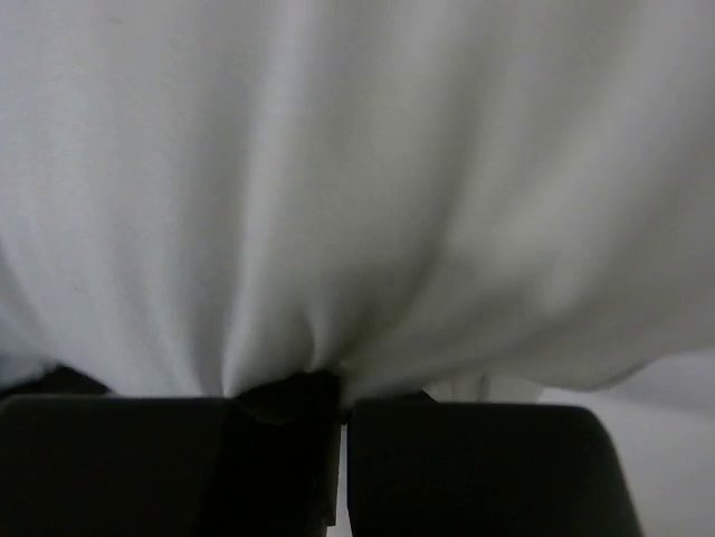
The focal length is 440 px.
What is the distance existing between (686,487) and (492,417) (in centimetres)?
26.5

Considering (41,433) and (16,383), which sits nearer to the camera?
(41,433)

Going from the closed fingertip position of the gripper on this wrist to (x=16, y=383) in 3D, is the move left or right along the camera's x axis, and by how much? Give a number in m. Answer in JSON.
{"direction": "left", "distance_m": 0.113}

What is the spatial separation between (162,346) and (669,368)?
22.2 cm

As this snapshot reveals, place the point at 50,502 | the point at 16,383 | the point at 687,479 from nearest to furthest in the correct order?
the point at 50,502 → the point at 16,383 → the point at 687,479

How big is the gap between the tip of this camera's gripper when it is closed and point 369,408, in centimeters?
11.6

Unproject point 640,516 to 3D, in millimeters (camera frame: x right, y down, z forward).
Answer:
(154, 141, 244)

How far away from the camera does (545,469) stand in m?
0.030

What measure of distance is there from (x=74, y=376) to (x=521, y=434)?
175 millimetres

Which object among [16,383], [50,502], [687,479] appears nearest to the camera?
[50,502]

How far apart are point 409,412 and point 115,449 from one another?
0.021m

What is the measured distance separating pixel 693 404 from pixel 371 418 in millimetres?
240

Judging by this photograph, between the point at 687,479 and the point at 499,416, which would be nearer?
the point at 499,416

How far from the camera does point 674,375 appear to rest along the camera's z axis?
0.683 feet

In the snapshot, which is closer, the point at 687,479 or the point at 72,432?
the point at 72,432

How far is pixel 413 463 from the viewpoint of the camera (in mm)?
30

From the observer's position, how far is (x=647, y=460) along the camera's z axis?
0.758ft

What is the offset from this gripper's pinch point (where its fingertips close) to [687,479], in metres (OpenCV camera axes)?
(0.169, 0.090, 0.072)

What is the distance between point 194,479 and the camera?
30 millimetres

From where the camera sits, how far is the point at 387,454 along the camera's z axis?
3.1cm

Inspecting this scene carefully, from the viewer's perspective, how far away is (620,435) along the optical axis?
9.28 inches

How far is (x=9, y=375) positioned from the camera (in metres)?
0.144

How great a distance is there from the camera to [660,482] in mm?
231

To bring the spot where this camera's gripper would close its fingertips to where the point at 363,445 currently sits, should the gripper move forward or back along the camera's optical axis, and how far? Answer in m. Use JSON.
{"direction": "back", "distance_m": 0.118}

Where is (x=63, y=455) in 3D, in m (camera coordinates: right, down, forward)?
(-0.022, 0.014, 0.031)

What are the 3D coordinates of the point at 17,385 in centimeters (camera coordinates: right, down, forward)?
(-11.9, 4.1, 14.8)

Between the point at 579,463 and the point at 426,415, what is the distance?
11 mm
